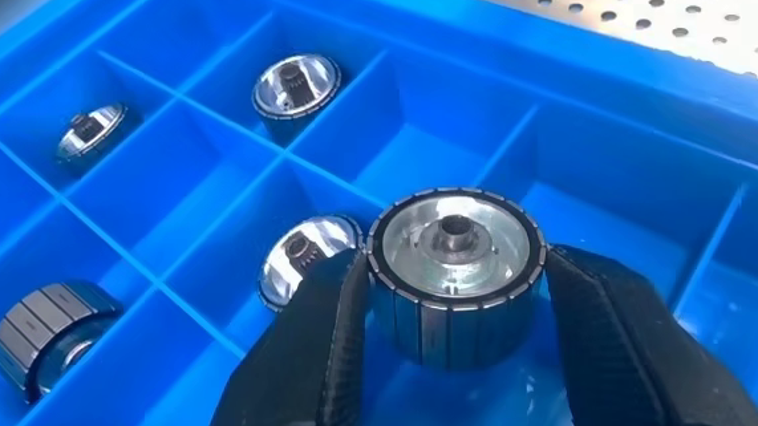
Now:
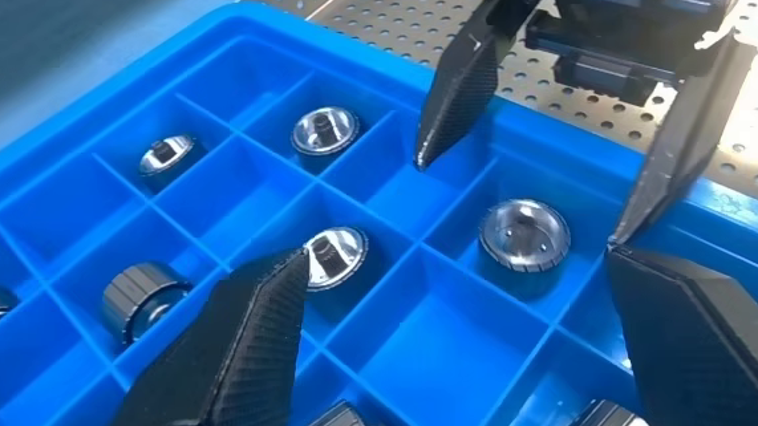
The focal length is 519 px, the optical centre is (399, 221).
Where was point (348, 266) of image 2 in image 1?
hidden
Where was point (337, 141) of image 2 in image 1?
[314, 99]
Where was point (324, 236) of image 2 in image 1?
[300, 232]
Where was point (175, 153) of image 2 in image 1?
[102, 128]
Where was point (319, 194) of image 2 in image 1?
[290, 173]
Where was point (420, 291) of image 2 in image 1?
hidden
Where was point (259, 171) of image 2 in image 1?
[209, 147]
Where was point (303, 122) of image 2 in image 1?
[267, 77]
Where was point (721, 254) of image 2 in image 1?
out of view
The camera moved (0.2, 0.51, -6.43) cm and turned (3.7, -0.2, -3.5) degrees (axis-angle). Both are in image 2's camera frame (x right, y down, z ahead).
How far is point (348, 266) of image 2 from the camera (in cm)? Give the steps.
Same point in image 1: hidden, so can't triangulate
Estimated depth ≈ 20.2 cm
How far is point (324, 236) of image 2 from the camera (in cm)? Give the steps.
Same point in image 1: (300, 232)
Lens distortion: small
With the camera's turn undone = (300, 232) rotated by (-3.7, 0.2, 3.5) degrees = (300, 260)
Shift in x = 300 − 324 = -24 px
Pixels from centre = 300 − 399 = -99 px
Depth = (focal length × move right − pixels from centre × move ahead) / shift = (519 × 0.2 − (-99) × (-6.43)) / (-24) = (103.8 − 636.57) / (-24) = -532.77 / (-24) = 22.2 cm
